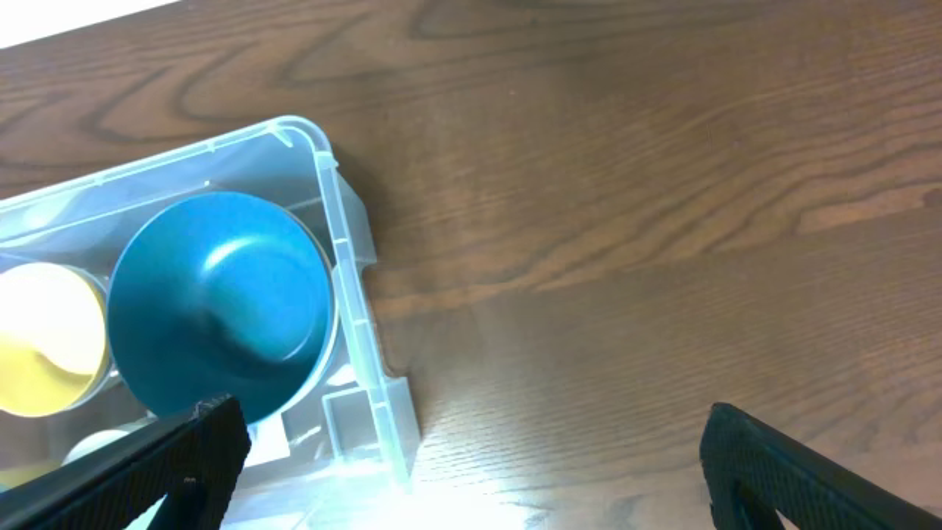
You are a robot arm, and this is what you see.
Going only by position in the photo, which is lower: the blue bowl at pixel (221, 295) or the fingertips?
In the photo, the fingertips appear lower than the blue bowl at pixel (221, 295).

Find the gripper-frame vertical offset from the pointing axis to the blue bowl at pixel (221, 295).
The up/down offset of the blue bowl at pixel (221, 295) from the tool axis, in the gripper's frame, is 11.7 centimetres down.

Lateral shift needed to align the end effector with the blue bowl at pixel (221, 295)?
Maybe 20.6 centimetres left.

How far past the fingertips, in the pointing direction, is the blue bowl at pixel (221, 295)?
It's 27.6 centimetres.

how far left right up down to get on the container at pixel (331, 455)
11.9 centimetres left and 25.2 centimetres down should do it.

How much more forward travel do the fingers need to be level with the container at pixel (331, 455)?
23.4 centimetres in the pointing direction.

